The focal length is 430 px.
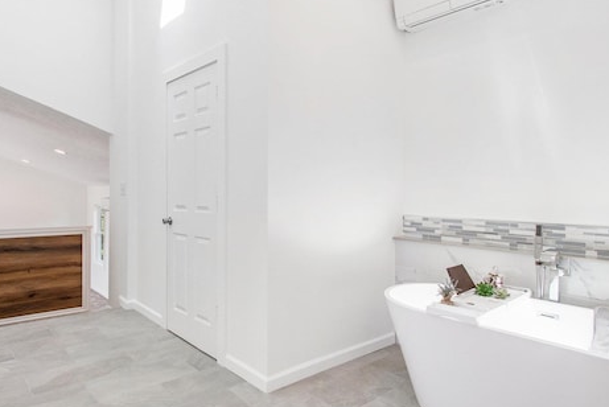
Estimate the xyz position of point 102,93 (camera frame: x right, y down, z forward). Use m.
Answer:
(-1.99, -1.08, 4.02)

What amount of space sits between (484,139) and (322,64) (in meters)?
1.21

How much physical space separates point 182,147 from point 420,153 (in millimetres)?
1806

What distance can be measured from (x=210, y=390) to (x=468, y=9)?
9.43 feet

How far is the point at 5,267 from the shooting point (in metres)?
3.87

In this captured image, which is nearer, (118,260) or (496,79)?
(496,79)

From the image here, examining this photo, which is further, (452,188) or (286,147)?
(452,188)

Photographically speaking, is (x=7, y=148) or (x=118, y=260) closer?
(x=118, y=260)

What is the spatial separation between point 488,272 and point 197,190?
6.70ft

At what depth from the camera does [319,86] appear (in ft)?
8.89

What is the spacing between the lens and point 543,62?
272cm

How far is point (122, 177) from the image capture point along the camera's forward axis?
3.95 meters

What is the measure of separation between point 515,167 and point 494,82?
0.58m

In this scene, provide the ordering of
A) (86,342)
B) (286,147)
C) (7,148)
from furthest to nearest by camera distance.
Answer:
(7,148)
(86,342)
(286,147)

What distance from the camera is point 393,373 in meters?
2.81

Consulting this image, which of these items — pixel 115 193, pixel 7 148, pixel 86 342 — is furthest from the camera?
pixel 7 148

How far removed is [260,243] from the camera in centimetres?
248

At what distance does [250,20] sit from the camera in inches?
98.8

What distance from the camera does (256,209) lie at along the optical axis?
250cm

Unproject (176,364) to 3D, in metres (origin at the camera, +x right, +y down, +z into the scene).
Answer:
(-0.85, 1.05, 2.80)

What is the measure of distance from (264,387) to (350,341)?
0.76m

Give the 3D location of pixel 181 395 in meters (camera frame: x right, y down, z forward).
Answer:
(-0.69, 1.07, 2.40)

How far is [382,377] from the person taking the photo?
2.74 metres
